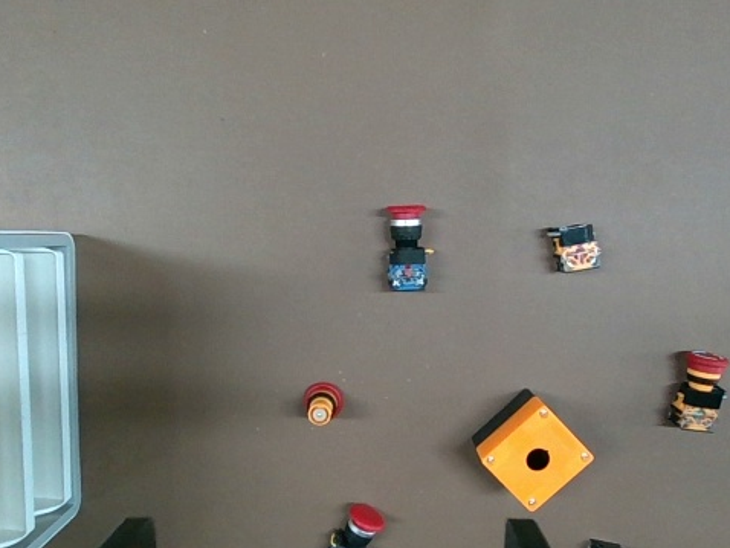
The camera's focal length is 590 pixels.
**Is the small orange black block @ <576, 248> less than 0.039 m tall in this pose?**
Yes.

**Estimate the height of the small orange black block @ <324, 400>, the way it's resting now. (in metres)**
About 0.046 m.

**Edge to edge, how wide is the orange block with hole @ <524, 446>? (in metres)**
About 0.090 m.

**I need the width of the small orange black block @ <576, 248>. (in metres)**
About 0.038 m.

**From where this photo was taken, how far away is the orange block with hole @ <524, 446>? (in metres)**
About 0.535 m.

